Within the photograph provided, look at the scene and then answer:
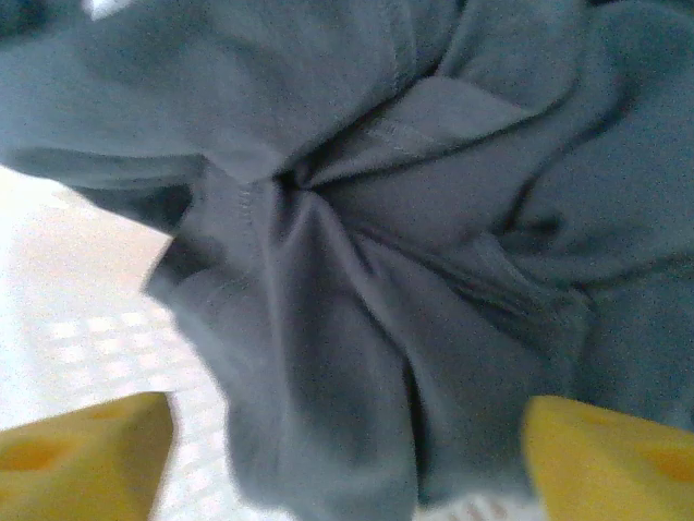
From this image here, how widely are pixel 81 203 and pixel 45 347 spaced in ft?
0.179

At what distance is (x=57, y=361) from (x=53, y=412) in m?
0.018

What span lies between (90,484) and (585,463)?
0.080m

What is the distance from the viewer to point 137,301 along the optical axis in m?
0.174

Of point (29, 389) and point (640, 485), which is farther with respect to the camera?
point (29, 389)

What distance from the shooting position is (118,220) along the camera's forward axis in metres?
0.172

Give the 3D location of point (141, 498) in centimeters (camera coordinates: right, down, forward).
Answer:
(-3.9, 4.5, 8.0)

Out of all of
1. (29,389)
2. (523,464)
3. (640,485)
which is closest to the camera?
(640,485)

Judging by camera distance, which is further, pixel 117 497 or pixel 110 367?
pixel 110 367

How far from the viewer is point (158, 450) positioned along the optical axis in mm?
86

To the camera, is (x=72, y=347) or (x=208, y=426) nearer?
(x=72, y=347)

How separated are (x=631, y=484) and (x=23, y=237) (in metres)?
0.192

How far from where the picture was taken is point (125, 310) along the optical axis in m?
0.170

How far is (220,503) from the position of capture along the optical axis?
229mm

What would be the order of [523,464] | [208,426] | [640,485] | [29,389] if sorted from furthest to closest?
[208,426]
[29,389]
[523,464]
[640,485]

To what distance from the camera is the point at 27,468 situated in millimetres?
65

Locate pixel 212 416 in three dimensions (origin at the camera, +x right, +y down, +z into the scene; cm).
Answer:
(-7.4, 8.7, 23.6)

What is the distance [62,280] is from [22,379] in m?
0.037

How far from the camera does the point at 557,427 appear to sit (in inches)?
3.17

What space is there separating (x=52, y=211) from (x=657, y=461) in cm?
19.1

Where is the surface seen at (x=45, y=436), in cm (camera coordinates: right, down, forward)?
(-5.1, 3.0, 7.2)

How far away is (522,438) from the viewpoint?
97 millimetres

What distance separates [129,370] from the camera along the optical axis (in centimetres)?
16.2
